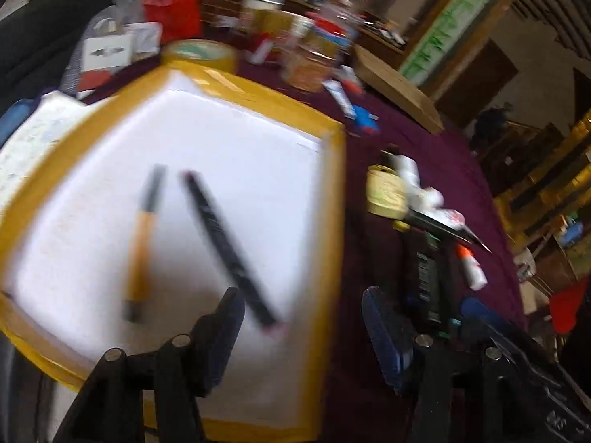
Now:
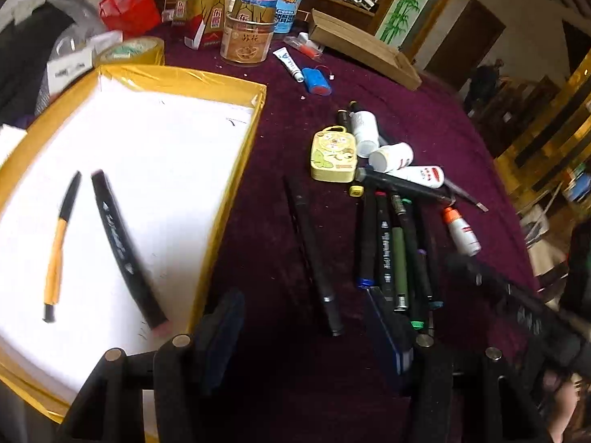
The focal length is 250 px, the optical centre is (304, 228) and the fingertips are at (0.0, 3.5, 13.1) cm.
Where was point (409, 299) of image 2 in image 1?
[443, 320]
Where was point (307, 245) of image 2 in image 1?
[365, 268]
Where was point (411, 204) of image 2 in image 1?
[439, 242]
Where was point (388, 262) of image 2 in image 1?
[425, 288]
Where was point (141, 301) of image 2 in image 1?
[254, 305]
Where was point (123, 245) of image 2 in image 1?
[231, 249]
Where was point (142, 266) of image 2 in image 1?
[252, 271]
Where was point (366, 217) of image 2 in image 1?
[408, 249]
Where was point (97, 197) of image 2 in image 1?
[191, 196]
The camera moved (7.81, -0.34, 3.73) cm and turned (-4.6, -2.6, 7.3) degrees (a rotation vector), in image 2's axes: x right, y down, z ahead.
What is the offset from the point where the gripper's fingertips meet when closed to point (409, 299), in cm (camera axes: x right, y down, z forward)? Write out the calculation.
Match in image 1: (443, 320)
Lens distortion: too large to triangulate
Depth by eye ≈ 20.0 cm
Right of the camera ≈ 9.3 cm
Down from the camera ≈ 6.3 cm
Offset = (right, down, depth) − fingertips = (9.3, 6.3, 20.0) − (0.0, 3.5, 13.1) = (9.3, 2.8, 6.9) cm
If I closed now, would that point be between the fingertips? no
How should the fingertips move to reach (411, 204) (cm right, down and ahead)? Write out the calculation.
Match in image 1: (439, 242)
Lens distortion: too large to triangulate
Depth by eye ≈ 26.9 cm
Right of the camera ≈ 12.5 cm
Down from the camera ≈ -2.7 cm
Offset = (right, down, depth) − fingertips = (12.5, -2.7, 26.9) − (0.0, 3.5, 13.1) = (12.5, -6.2, 13.8) cm
If I closed now, would that point be between the fingertips? no
